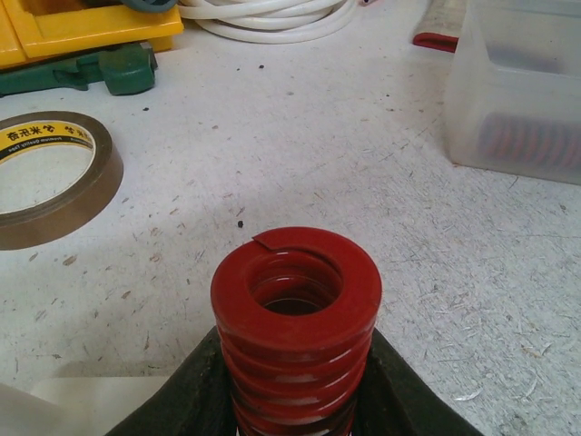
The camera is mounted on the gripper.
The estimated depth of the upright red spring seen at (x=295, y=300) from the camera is 9.5 cm.
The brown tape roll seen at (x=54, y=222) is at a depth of 18.7 cm.
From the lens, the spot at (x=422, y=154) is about 24.4 cm away.
